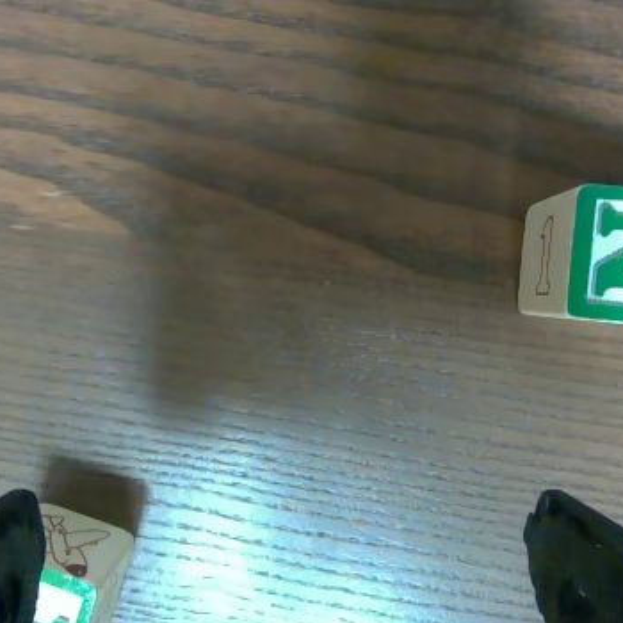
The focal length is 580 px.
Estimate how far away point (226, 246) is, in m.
0.159
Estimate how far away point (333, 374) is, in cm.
15.9
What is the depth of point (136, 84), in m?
0.158
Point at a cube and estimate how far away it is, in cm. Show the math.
Position in the image: (614, 246)
Edges: (608, 320), (621, 187)
Size in pixels = √((621 - 608)² + (320 - 187)²) = 134 px
Physical size ≈ 2.9 cm
Depth = focal length × physical size / size in pixels = 580 × 2.9 / 134 = 12.6 cm
